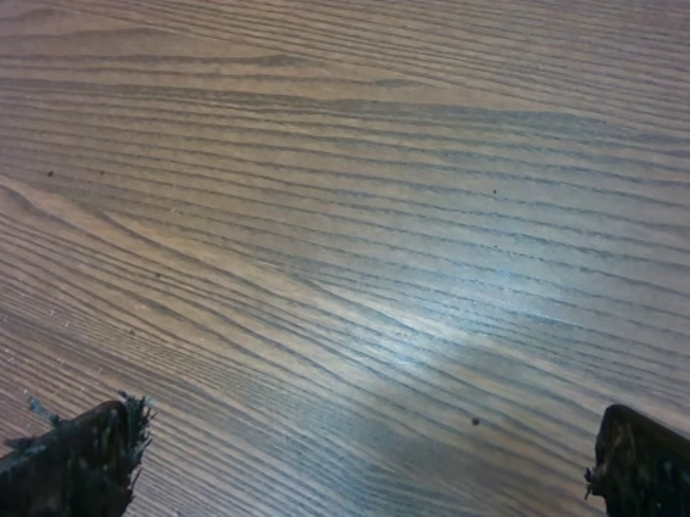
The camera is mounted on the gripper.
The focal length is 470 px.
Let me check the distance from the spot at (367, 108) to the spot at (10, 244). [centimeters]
23 centimeters

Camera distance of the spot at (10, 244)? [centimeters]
29 centimeters

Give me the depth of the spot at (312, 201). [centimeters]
25 centimeters

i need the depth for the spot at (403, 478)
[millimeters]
213 millimeters

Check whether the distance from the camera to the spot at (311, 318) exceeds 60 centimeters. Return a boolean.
false

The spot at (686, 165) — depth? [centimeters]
21 centimeters

